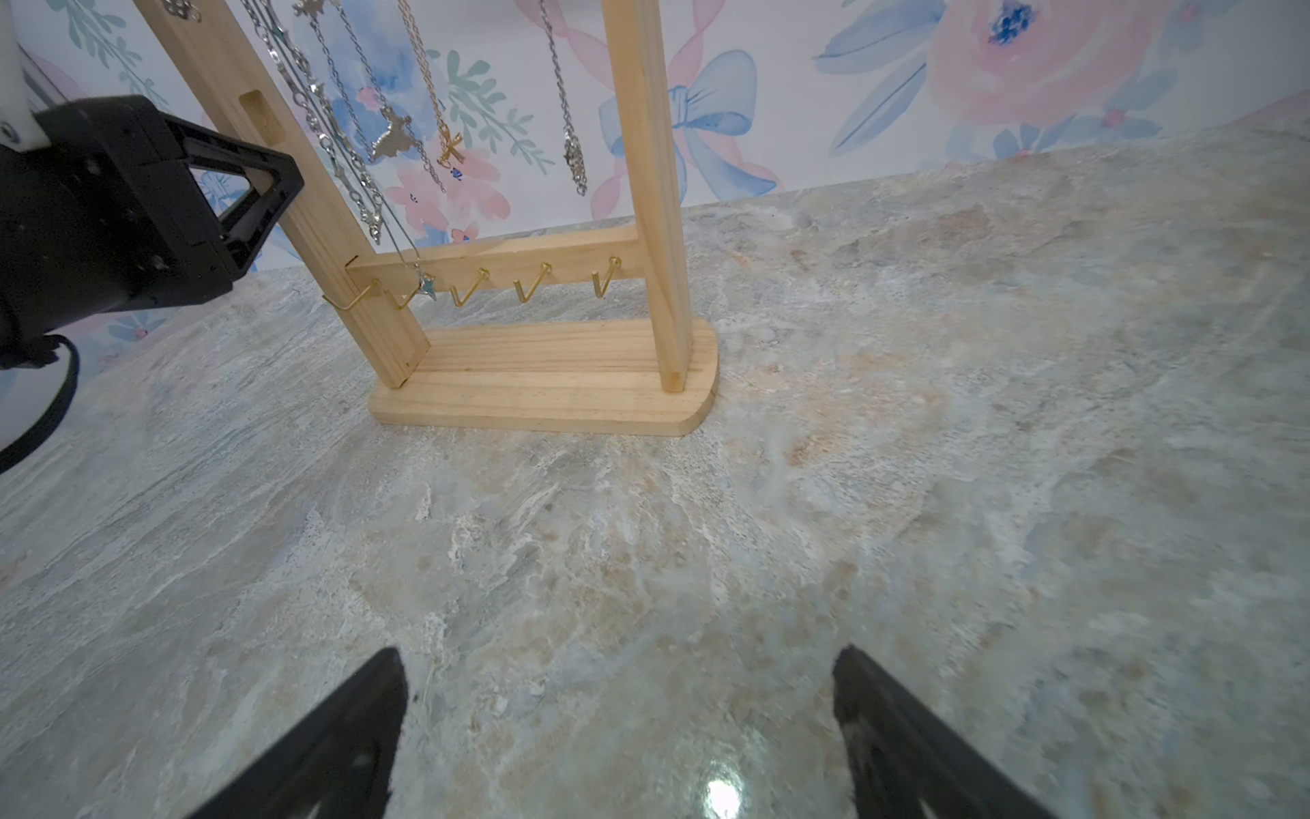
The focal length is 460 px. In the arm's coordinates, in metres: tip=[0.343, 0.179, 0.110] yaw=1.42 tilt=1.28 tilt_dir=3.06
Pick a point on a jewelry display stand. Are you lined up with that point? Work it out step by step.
Jewelry display stand: at (625, 377)
Where the gripper would land if it went straight down: (692, 780)
Gap right in the picture ≈ -0.023 m
Gap up in the picture ≈ 0.195 m
Picture right, in the arm's axes = (cos(yaw), sin(yaw)) = (cos(1.42), sin(1.42)) = (0.150, 0.989)
Picture up, in the arm's axes = (-sin(yaw), cos(yaw)) = (-0.989, 0.150)
Move = gap right × picture right + gap up × picture up = -0.023 × (0.150, 0.989) + 0.195 × (-0.989, 0.150) = (-0.196, 0.007) m
New position = tip + move = (0.343, 0.179) + (-0.196, 0.007) = (0.147, 0.186) m
Length of the move = √((-0.196)² + 0.007²) = 0.196 m
Lined up (within 0.02 m)? 0.196 ≥ 0.02, so no
